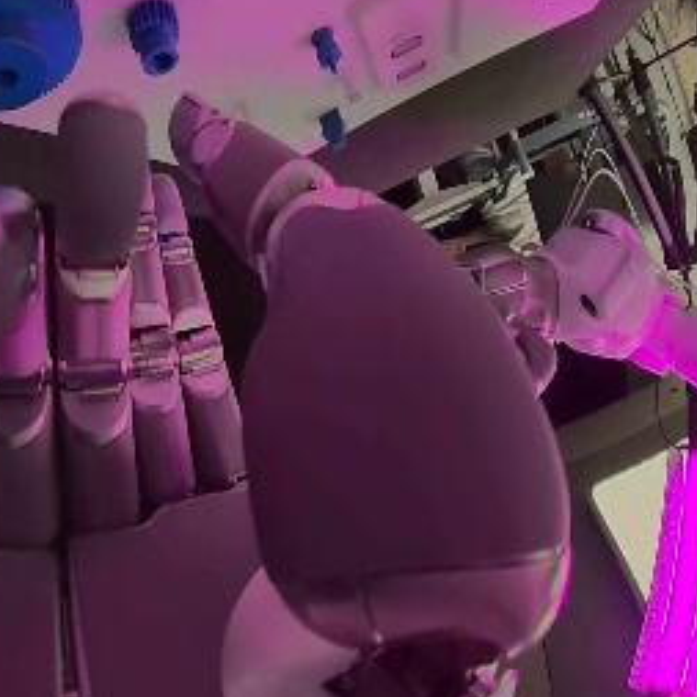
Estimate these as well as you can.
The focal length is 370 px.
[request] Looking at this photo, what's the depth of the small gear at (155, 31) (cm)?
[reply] 10.4 centimetres
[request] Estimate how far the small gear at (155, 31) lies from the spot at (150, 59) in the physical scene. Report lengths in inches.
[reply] 0.4 inches
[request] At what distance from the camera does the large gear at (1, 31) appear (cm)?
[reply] 6.0 centimetres
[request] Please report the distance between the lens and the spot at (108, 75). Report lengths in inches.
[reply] 5.0 inches
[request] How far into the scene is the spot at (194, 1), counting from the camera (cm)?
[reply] 11.5 centimetres
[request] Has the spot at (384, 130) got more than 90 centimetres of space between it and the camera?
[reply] nope
